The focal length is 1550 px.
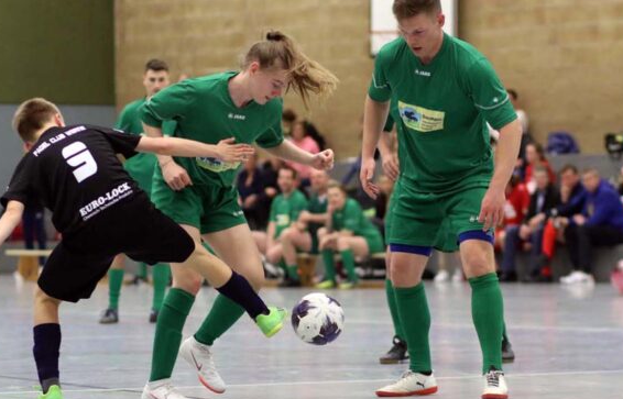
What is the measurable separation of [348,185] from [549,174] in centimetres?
340

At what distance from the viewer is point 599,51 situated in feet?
75.1

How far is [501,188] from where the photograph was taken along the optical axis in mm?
6935

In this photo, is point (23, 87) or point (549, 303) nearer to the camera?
point (549, 303)

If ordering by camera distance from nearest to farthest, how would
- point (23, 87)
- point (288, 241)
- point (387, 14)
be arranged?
1. point (288, 241)
2. point (387, 14)
3. point (23, 87)

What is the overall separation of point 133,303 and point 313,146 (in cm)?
778

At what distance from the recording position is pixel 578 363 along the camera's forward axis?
885 cm

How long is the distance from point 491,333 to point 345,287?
12.4 m

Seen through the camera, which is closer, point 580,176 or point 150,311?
point 150,311

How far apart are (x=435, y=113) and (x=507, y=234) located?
13412mm

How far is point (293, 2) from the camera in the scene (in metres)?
26.9

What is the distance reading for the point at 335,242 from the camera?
775 inches

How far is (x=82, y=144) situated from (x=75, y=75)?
77.8ft

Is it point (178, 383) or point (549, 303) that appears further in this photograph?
point (549, 303)

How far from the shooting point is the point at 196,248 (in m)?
6.74

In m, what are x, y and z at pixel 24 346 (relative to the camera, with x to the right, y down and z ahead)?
(-1.93, 0.99, 10.44)

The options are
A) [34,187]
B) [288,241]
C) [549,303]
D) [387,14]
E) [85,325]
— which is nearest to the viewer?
[34,187]

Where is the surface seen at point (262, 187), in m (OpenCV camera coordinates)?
(-0.71, -0.18, 22.59)

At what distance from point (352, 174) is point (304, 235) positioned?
3.02 metres

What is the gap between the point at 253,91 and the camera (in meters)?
7.11

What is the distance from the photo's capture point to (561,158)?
2174 cm

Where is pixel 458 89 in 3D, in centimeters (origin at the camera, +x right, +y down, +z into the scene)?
(68, -51, 716)

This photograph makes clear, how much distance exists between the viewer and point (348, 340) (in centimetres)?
1077
